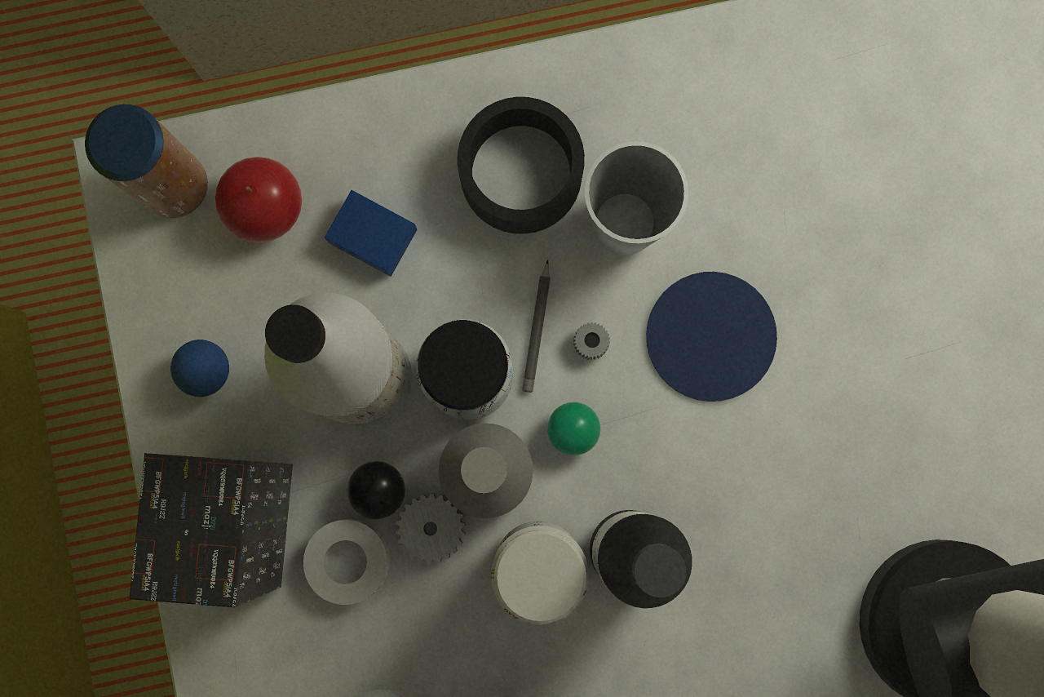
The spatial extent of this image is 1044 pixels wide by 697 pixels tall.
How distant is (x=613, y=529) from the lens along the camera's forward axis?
2.809 ft

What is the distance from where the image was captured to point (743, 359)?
1.00 metres

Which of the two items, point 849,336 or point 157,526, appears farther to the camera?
point 849,336

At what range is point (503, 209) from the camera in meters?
0.97

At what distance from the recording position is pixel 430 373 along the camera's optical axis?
2.974 feet

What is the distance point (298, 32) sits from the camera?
1616mm

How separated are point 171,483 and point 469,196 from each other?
30.1cm

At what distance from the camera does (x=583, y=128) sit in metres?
1.02

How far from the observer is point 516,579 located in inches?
33.99

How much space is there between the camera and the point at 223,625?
0.99 meters

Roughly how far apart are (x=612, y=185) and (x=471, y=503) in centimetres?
26.6

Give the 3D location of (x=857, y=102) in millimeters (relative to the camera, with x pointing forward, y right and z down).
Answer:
(1027, 261, -191)

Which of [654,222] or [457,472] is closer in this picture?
[457,472]

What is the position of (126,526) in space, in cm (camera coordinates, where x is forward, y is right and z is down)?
(165.7, -49.6, 22.2)

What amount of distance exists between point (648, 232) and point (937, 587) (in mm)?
337

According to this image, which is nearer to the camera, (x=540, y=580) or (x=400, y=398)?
(x=540, y=580)

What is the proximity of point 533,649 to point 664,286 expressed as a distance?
29.2cm
